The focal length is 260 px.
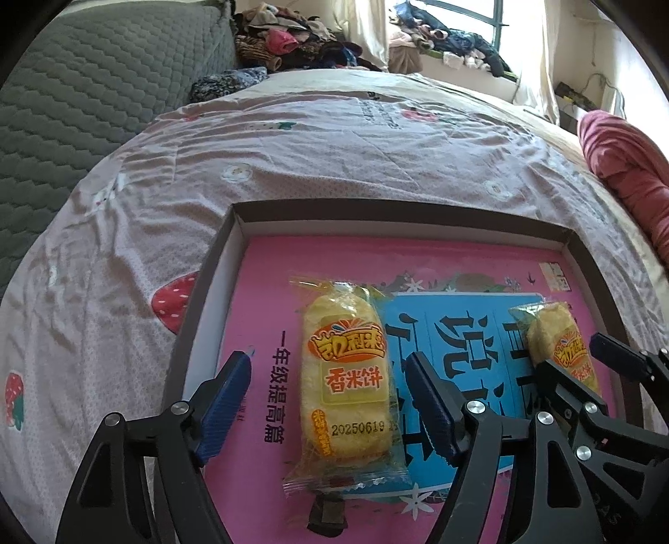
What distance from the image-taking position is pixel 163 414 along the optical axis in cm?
6.6

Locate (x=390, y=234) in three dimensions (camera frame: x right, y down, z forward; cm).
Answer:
(4.2, -3.7, 17.7)

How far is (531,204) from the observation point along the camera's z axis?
208mm

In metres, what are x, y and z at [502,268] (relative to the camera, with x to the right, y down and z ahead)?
(0.130, -0.014, 0.164)

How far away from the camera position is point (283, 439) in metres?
0.106

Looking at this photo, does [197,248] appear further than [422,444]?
Yes

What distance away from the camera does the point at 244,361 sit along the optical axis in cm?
10.7

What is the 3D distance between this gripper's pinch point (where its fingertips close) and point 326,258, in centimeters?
6.5

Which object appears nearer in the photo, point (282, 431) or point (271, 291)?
point (282, 431)

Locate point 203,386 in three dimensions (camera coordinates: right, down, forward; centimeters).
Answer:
(-4.8, 3.8, 8.4)

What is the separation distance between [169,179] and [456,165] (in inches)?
12.94

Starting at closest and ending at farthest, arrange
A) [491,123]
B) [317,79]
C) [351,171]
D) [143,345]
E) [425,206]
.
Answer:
[143,345] → [425,206] → [351,171] → [491,123] → [317,79]

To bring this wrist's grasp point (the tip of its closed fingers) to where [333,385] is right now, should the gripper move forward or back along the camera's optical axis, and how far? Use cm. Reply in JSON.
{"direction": "back", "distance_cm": 3.2}

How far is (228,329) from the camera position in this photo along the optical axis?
0.140 metres

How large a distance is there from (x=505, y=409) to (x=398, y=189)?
18.9cm

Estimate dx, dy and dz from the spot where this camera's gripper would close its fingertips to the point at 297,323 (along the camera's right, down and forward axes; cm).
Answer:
(-1.8, -1.5, 1.3)

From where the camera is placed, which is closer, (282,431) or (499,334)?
(282,431)

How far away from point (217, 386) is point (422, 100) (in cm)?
66.8

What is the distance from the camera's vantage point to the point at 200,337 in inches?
4.73

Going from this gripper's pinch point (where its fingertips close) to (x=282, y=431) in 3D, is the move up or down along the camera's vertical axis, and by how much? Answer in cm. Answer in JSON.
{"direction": "down", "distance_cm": 3.4}

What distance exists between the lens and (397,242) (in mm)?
176

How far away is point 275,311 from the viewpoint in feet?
0.483

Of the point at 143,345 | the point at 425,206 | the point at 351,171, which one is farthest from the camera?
the point at 351,171

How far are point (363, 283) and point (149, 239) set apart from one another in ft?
0.611

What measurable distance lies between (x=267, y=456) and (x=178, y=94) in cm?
98.1

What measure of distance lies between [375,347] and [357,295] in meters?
0.029

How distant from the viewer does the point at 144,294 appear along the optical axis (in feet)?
0.503
